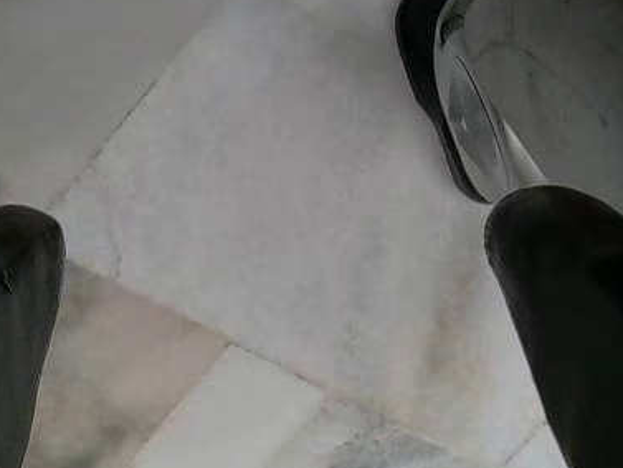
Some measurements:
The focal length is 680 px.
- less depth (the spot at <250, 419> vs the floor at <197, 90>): the floor at <197, 90>
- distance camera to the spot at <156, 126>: 61 centimeters
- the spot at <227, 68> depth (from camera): 59 centimeters
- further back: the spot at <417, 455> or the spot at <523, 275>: the spot at <417, 455>
